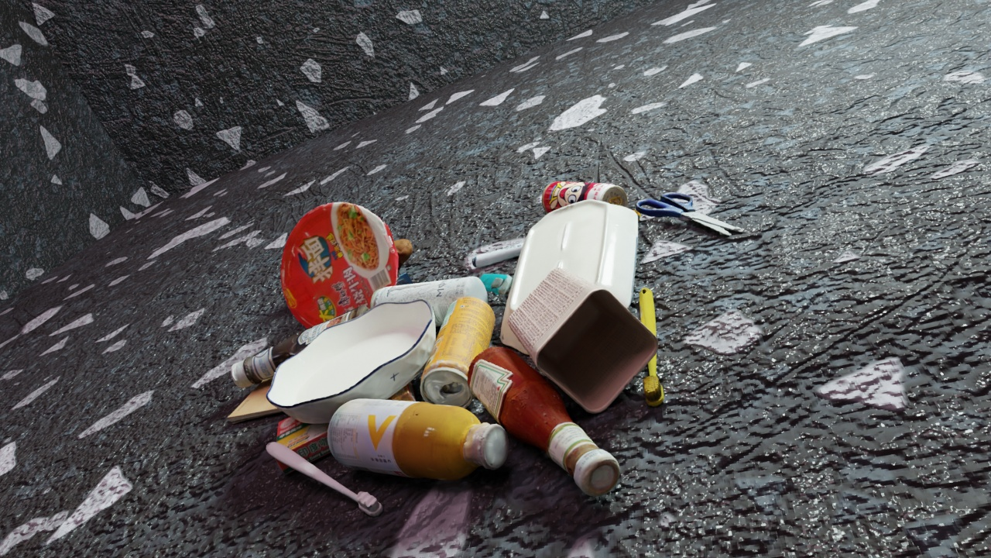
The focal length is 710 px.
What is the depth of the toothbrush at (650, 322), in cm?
68.4
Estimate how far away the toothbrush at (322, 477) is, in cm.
68.3
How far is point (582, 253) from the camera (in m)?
0.82
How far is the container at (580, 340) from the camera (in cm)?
66.2
